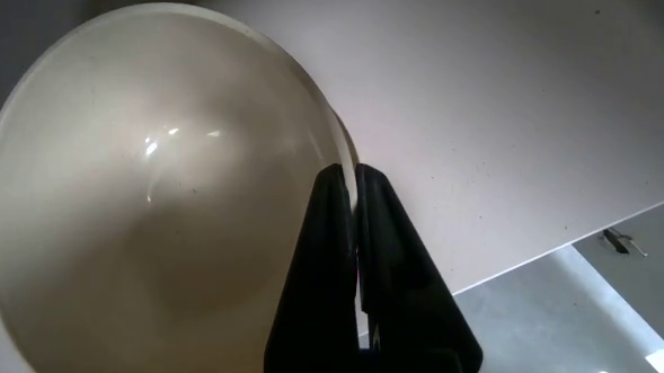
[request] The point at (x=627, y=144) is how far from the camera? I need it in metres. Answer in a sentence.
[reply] It's 0.176 m away.
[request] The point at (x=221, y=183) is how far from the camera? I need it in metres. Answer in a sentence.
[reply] It's 0.193 m away.
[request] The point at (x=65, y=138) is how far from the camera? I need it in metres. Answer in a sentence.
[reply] It's 0.165 m away.
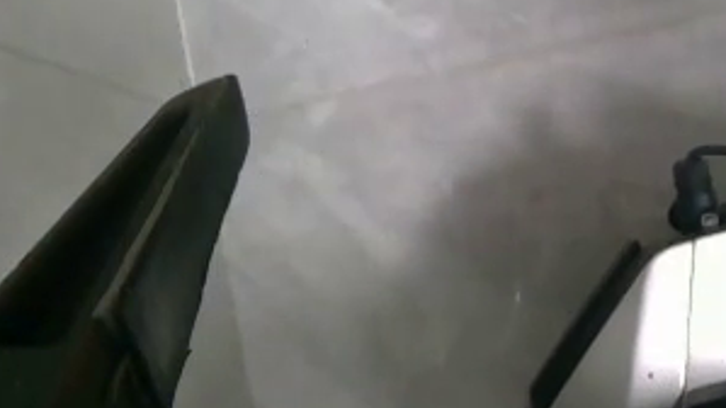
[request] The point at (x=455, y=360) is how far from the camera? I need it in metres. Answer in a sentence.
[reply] It's 0.744 m away.
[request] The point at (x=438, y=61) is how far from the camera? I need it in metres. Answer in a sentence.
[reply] It's 0.750 m away.
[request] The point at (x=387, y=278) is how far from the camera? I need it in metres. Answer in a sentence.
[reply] It's 0.752 m away.
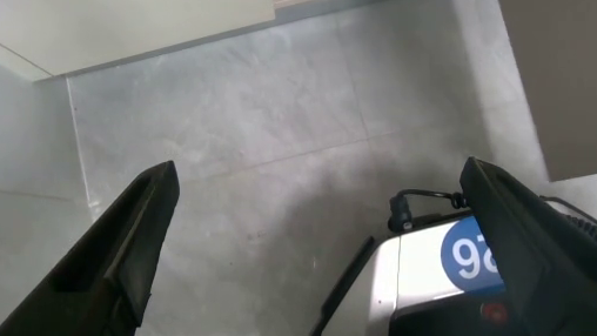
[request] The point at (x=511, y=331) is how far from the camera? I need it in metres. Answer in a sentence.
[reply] It's 0.458 m away.
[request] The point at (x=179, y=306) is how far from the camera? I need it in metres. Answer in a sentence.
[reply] It's 0.718 m away.
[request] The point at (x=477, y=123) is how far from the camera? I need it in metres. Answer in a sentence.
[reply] It's 0.775 m away.
